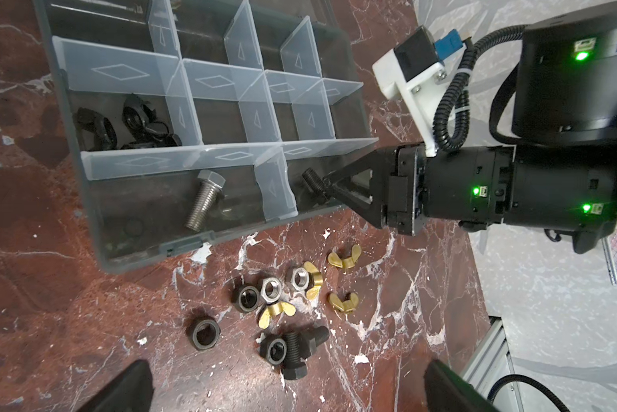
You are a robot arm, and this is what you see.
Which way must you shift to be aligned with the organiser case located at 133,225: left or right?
left

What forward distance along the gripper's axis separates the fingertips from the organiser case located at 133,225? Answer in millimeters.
around 132 mm

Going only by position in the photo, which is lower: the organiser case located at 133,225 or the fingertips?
the fingertips

